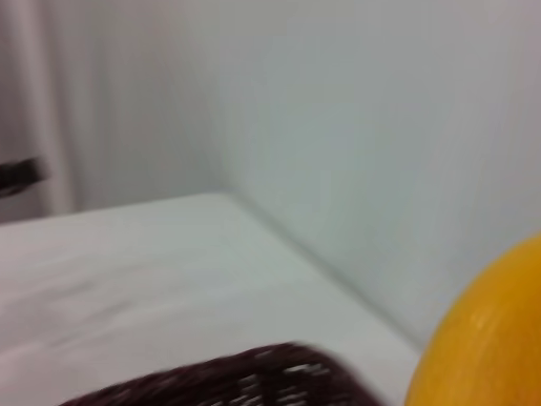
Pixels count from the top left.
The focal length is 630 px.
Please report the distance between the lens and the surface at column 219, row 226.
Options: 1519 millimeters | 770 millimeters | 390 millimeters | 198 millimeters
770 millimeters

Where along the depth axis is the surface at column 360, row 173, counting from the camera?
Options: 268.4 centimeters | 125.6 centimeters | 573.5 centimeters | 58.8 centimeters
58.8 centimeters

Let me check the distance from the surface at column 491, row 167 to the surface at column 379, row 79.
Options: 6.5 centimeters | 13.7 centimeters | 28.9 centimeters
13.7 centimeters

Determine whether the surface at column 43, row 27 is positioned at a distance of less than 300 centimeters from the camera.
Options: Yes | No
Yes

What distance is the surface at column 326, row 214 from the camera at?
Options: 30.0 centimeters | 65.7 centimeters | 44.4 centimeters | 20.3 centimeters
65.7 centimeters

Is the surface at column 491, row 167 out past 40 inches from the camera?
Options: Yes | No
No

